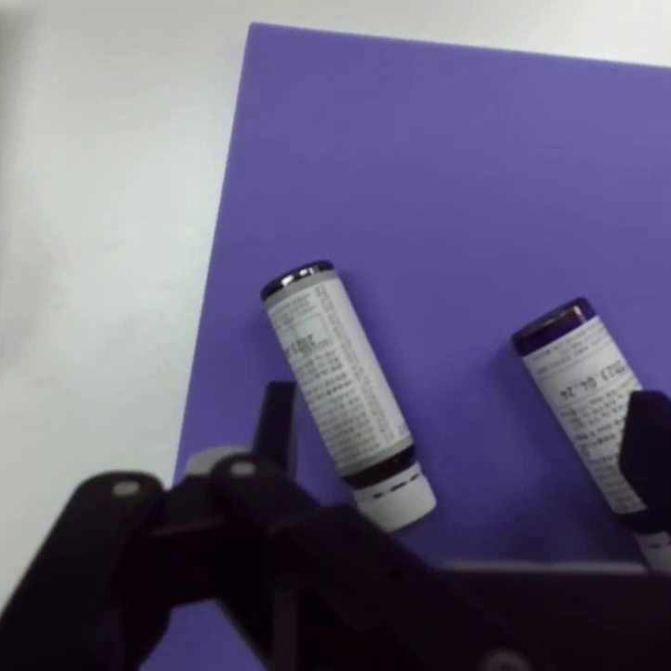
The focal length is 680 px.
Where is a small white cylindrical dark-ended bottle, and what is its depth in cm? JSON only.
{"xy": [308, 304], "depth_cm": 19.2}
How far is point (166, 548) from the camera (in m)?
0.111
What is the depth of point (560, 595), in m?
0.092
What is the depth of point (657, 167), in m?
0.205
